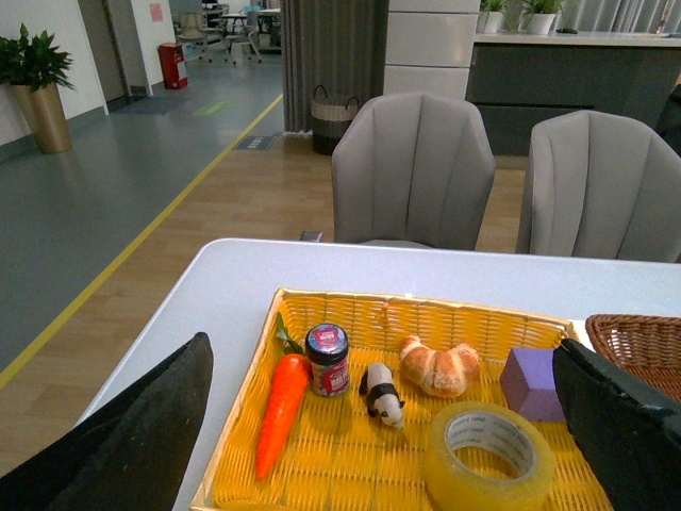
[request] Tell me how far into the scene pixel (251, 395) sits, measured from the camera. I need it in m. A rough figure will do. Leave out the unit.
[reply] 0.43
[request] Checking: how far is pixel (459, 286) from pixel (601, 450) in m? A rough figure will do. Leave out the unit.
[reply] 0.66
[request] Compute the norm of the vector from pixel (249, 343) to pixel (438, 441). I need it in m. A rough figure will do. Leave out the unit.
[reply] 0.30
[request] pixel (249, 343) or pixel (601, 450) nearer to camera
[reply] pixel (601, 450)
